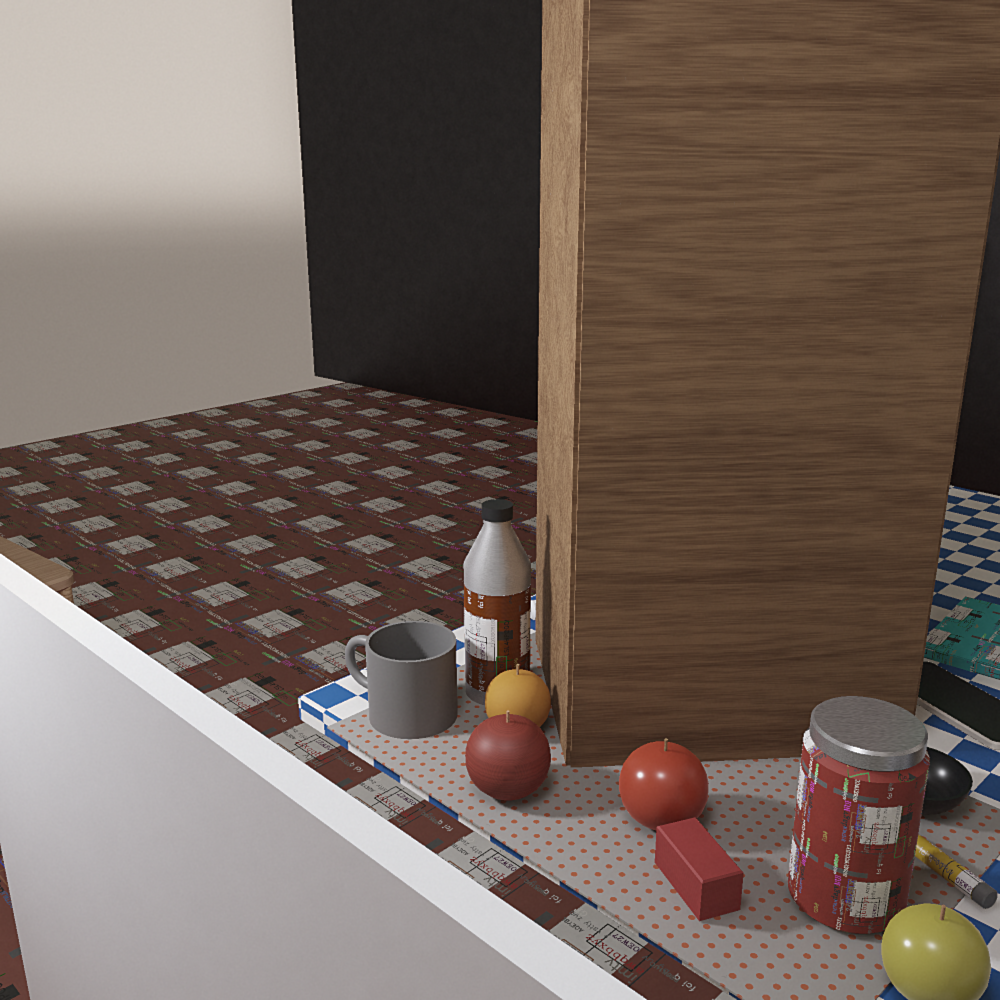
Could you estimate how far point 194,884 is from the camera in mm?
563

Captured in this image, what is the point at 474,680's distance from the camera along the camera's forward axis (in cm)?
100.3

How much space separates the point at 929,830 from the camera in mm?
820

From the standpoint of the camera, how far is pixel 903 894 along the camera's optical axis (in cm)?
70.7

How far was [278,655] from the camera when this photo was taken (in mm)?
2833

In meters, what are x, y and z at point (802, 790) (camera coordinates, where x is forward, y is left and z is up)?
(0.712, -0.211, -0.203)

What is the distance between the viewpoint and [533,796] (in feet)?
2.834

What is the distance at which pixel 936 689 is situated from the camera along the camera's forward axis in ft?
3.347

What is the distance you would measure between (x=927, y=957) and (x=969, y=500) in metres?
1.108

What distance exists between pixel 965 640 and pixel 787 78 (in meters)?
0.666

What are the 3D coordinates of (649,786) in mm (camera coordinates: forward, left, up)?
(792, -116, -222)

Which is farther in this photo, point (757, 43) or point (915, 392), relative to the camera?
point (915, 392)

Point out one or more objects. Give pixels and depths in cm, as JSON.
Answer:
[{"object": "block", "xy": [698, 869], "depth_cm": 72.3}, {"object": "bottle", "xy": [496, 601], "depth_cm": 96.6}]

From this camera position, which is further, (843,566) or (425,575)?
(425,575)

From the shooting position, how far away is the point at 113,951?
69.6cm

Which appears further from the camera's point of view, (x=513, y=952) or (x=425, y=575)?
(x=425, y=575)

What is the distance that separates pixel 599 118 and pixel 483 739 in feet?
1.606

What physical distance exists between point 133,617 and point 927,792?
2643mm
